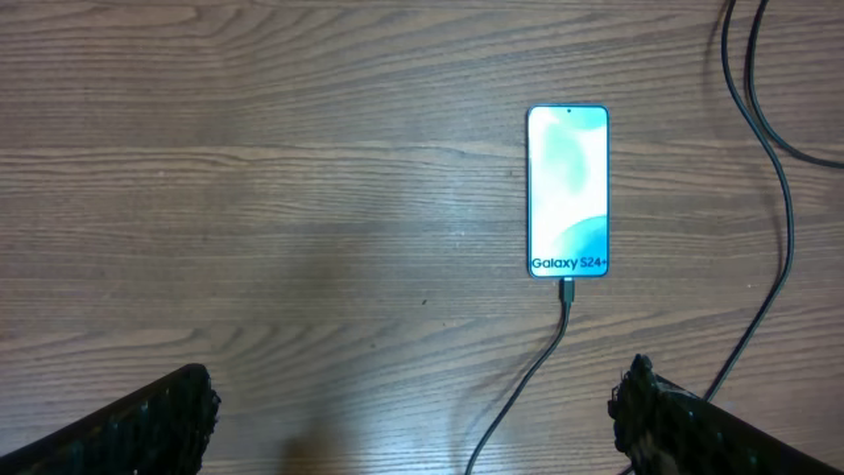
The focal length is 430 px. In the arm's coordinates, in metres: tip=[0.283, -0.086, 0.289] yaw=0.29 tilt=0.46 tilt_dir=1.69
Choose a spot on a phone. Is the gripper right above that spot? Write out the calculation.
Phone: pixel (567, 126)
Going straight down, the gripper lands at: (394, 272)
Gap right in the picture ~ 0.156 m
Gap up in the picture ~ 0.136 m
Picture right, in the arm's axes = (cos(yaw), sin(yaw)) = (cos(0.29), sin(0.29)) = (0.958, 0.286)
Picture up, in the arm's axes = (-sin(yaw), cos(yaw)) = (-0.286, 0.958)
Move = gap right * picture right + gap up * picture up = 0.156 * (0.958, 0.286) + 0.136 * (-0.286, 0.958) = (0.111, 0.175) m
New position = tip + move = (0.283, -0.086) + (0.111, 0.175) = (0.394, 0.089) m
Length of the move = sqrt(0.111**2 + 0.175**2) = 0.207 m
Lined up (within 0.02 m)? 0.207 >= 0.02, so no
